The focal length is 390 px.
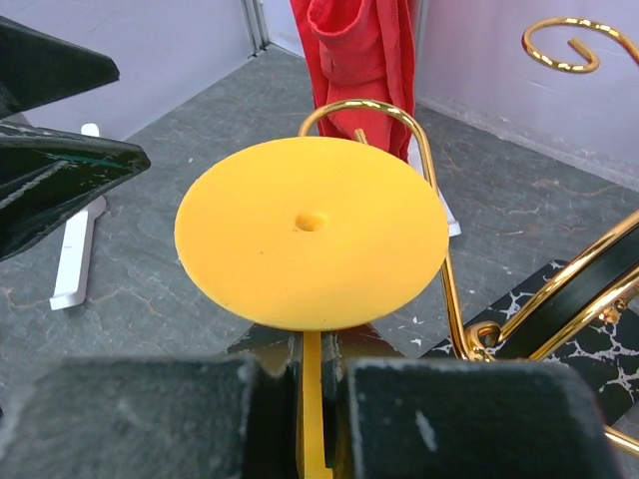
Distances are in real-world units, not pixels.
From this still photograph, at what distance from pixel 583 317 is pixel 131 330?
0.458 m

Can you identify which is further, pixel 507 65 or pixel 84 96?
pixel 84 96

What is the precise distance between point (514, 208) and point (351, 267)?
480 millimetres

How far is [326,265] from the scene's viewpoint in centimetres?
10.0

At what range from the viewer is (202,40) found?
783mm

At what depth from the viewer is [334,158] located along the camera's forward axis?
0.410 ft

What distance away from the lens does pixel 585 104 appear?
0.485 m

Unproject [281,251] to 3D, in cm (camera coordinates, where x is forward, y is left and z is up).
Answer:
(10.4, 1.0, -0.3)

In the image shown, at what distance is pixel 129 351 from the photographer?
1.454 ft

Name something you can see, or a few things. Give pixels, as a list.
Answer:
- stem [313, 399]

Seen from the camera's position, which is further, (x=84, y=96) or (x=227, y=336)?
(x=84, y=96)

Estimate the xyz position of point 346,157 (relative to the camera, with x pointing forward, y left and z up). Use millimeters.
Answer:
(125, -9, 27)

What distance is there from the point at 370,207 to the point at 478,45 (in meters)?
0.525

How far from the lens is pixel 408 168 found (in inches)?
4.81

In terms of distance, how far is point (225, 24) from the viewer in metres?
0.803

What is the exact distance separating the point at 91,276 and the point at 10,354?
0.122 meters

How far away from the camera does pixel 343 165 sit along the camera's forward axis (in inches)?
4.85

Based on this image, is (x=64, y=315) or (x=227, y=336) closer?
(x=227, y=336)
